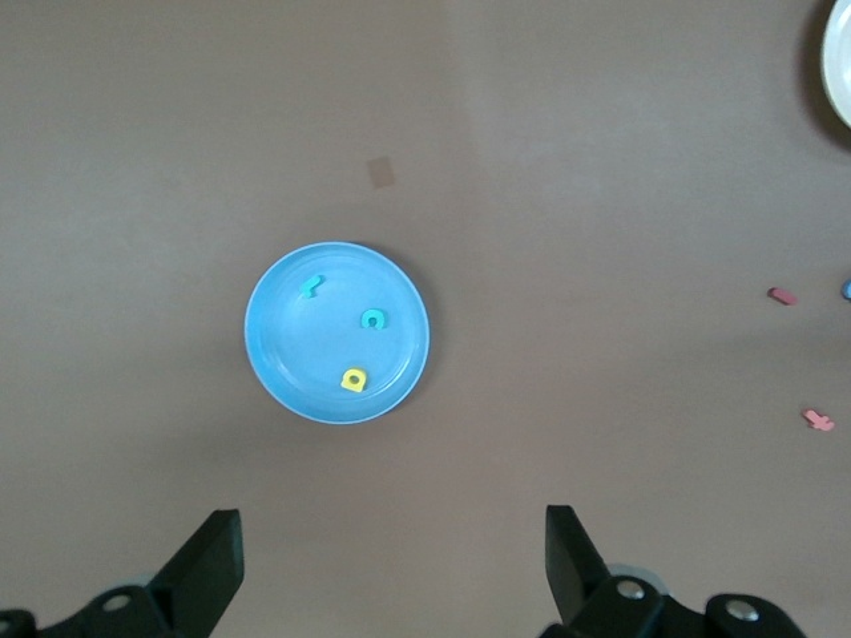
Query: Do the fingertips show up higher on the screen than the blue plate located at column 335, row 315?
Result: no
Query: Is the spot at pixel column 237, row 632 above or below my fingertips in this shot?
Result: below
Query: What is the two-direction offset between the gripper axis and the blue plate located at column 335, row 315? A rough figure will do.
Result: 9 cm to the left, 4 cm up
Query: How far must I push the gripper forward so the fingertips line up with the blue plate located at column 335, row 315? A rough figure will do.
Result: 40 cm
